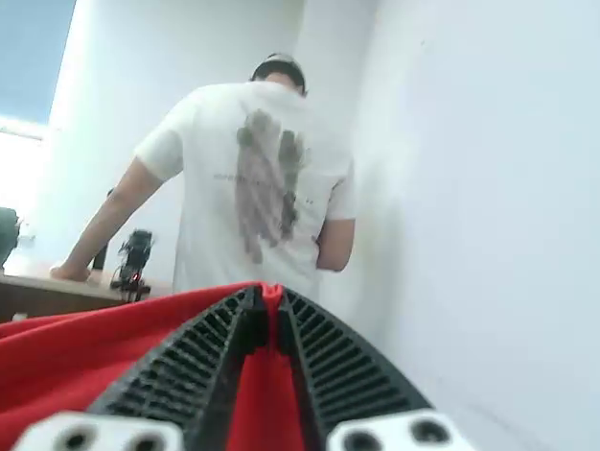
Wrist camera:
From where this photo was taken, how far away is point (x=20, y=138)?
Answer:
2.07 m
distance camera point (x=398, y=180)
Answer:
1.02 m
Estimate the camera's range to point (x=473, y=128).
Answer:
0.77 m
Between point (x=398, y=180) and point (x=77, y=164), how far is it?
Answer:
1.68 m
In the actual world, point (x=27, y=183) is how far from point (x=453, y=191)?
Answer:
2.04 m
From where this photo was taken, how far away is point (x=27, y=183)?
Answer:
2.07 m
